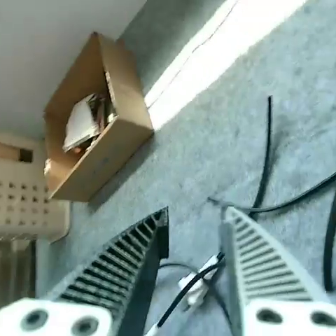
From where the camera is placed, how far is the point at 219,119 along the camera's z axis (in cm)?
28.1

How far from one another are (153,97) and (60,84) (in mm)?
180

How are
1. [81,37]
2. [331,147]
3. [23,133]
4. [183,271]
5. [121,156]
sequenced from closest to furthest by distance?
[331,147] → [183,271] → [121,156] → [81,37] → [23,133]

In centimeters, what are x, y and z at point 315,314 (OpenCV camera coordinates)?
(3.5, 3.4, 7.3)

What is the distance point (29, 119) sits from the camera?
1.794 ft

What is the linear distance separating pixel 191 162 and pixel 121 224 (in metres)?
0.118

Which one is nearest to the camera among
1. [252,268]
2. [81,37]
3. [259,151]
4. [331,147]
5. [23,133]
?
[252,268]

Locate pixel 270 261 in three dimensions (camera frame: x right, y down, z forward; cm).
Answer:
(3.0, 2.8, 9.2)

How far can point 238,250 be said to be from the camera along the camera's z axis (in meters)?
0.099

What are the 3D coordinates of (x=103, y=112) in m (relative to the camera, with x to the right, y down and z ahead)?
(-0.086, -0.074, 0.424)

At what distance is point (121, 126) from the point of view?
331mm

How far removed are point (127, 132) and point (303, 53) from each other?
0.186 metres

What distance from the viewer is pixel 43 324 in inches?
2.89

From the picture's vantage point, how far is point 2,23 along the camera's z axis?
15.97 inches

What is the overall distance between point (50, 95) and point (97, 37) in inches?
5.98

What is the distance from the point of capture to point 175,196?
0.999 ft

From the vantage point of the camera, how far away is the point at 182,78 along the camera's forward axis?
0.326 m

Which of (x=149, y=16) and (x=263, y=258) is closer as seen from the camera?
(x=263, y=258)

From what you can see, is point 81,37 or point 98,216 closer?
point 98,216

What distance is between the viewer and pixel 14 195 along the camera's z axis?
43.3 cm

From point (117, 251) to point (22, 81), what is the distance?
45.6cm

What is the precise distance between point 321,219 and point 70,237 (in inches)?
13.36
